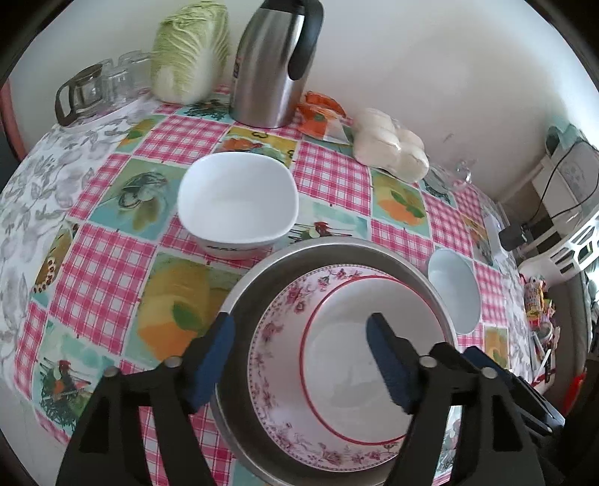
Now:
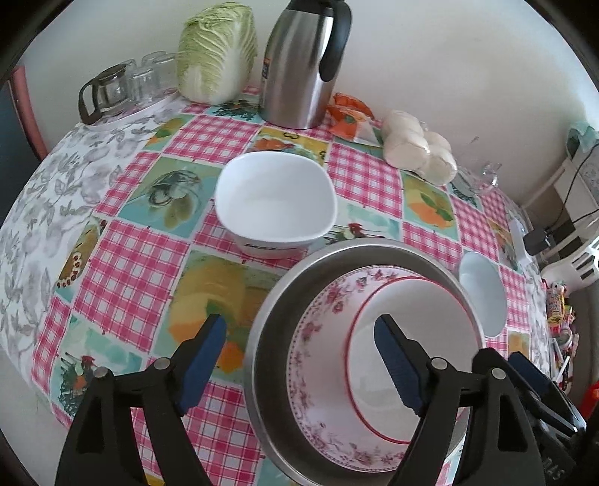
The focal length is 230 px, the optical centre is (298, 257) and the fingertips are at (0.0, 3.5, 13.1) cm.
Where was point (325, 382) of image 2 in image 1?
[288, 383]
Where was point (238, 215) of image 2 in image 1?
[201, 217]
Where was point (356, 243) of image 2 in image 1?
[319, 242]
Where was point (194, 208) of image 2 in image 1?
[161, 210]
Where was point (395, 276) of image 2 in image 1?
[359, 274]
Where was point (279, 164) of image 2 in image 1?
[243, 164]
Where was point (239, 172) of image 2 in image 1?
[204, 173]
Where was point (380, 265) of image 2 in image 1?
[343, 264]
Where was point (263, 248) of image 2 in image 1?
[224, 249]
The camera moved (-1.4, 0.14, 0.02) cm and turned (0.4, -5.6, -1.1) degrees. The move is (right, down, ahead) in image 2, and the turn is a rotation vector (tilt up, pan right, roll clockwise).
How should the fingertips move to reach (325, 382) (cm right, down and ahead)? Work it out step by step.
Same point in image 1: (288, 383)
Lens distortion: too large to triangulate
Depth ≈ 16.2 cm
Right of the camera ≈ 2.1 cm
Down from the camera ≈ 9.9 cm
From the fingertips = (right, down, depth) - fingertips = (2.1, 9.9, 16.2) - (0.0, 3.5, 13.1) = (2.1, 6.4, 3.1) cm
If I closed now, would that point be between the fingertips? no
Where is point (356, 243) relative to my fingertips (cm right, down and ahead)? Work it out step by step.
Same point in image 1: (319, 242)
Lens distortion: too large to triangulate
Depth ≈ 19.9 cm
Right of the camera ≈ 5.2 cm
Down from the camera ≈ -1.2 cm
From the fingertips = (right, down, depth) - fingertips = (5.2, -1.2, 19.9) - (0.0, 3.5, 13.1) = (5.2, -4.7, 6.8) cm
If I closed now, would that point be between the fingertips? no
